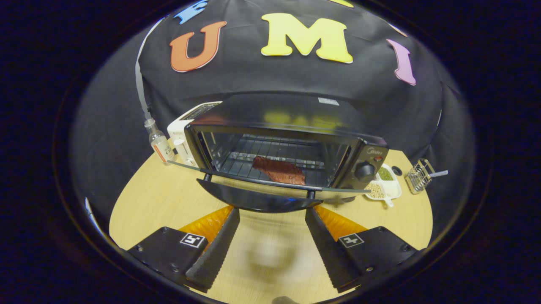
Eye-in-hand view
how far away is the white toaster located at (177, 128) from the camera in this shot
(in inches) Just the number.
10.7
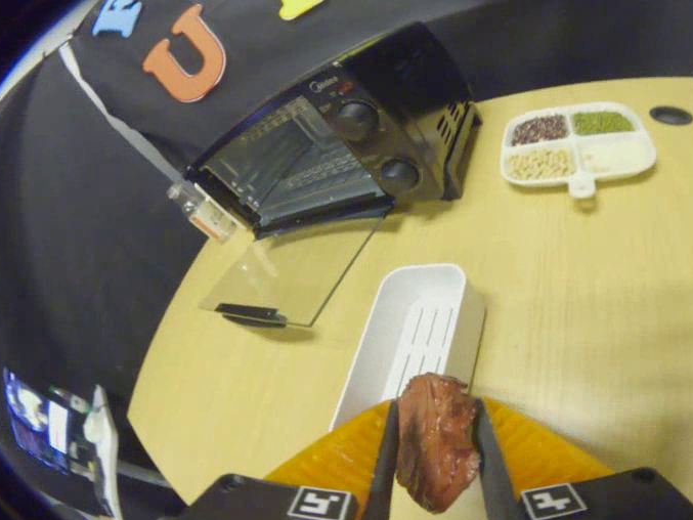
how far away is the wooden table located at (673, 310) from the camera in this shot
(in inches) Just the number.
4.8
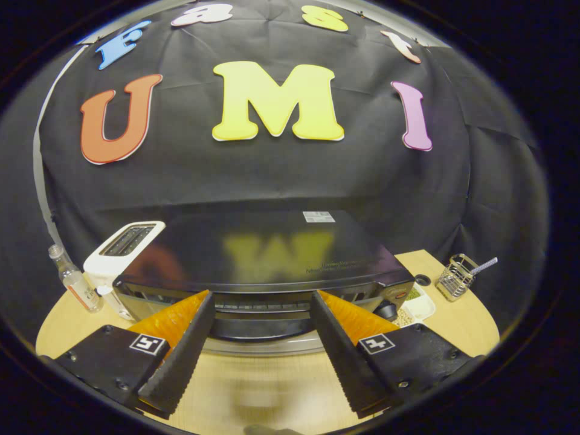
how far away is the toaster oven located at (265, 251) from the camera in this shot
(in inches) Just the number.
8.5
